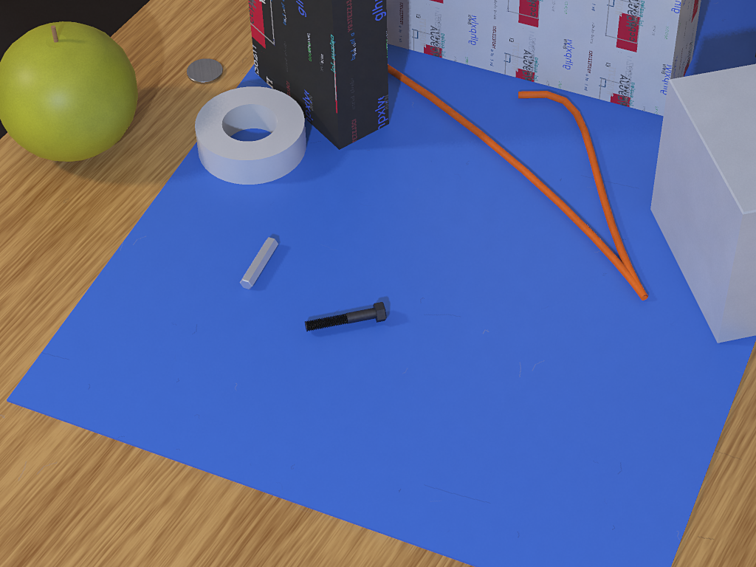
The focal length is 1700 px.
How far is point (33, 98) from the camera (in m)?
0.936
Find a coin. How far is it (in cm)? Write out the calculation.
Position in the image: (204, 71)
Edge pixels: (187, 71), (222, 71)
Apparent span = 222 - 187 = 35 px
Actual span ≈ 2.2 cm
Distance = focal length * actual span / apparent span = 1700 * 2.2 / 35 = 106.9 cm
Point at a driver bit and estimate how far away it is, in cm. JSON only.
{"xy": [258, 263], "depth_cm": 92.0}
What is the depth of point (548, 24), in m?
0.989
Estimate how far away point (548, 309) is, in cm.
90.2
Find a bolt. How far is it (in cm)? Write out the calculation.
Position in the image: (349, 317)
Edge pixels: (306, 326), (385, 310)
Apparent span = sqrt((385 - 306)^2 + (326 - 310)^2) = 81 px
Actual span ≈ 4.3 cm
Distance = focal length * actual span / apparent span = 1700 * 4.3 / 81 = 90.2 cm
